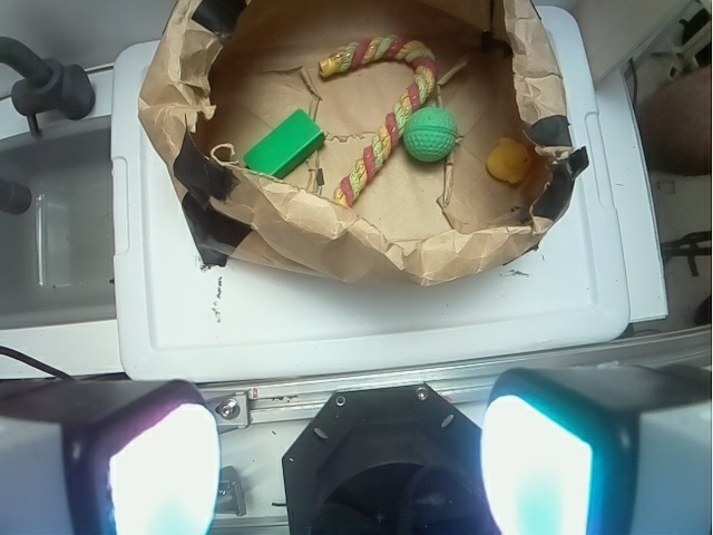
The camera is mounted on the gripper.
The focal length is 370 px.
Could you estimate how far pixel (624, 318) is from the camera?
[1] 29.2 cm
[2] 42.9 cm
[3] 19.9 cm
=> [1] 29.2 cm
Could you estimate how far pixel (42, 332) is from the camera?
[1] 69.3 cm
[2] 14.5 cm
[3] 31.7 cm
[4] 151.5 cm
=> [3] 31.7 cm
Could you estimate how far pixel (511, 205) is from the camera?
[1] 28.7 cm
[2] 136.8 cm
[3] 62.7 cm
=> [1] 28.7 cm
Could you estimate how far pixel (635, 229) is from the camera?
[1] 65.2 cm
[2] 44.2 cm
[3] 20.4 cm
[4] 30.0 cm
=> [4] 30.0 cm
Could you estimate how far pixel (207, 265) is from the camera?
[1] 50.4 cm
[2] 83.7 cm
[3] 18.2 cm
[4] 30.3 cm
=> [4] 30.3 cm
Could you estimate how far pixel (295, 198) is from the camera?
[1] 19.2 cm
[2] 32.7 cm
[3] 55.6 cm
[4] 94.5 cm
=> [1] 19.2 cm
